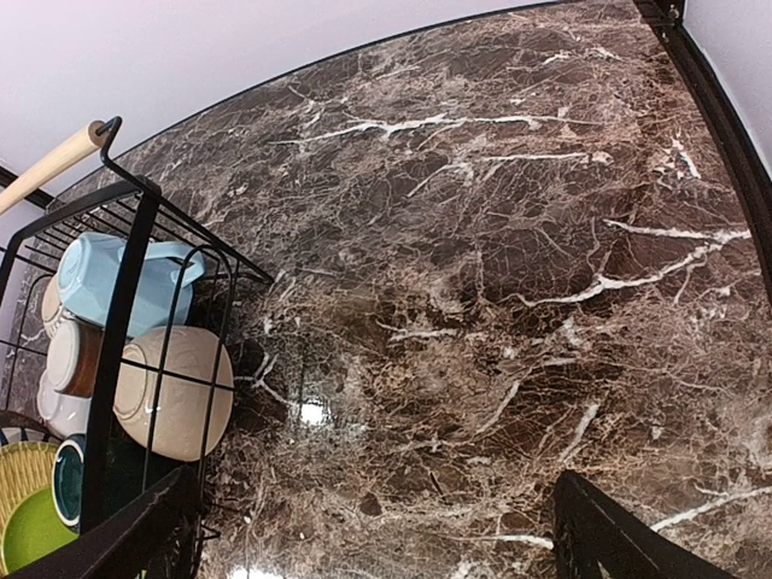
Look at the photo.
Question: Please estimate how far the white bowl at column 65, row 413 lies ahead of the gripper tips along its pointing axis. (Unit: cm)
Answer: 17.4 cm ahead.

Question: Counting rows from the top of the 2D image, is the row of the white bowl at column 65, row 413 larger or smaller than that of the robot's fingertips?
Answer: The row number is smaller for the white bowl at column 65, row 413.

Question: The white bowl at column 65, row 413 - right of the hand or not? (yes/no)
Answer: no

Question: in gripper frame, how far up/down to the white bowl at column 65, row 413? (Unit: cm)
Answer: Move 16.2 cm down.

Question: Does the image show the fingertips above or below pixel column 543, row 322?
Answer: In the image, the fingertips are below pixel column 543, row 322.

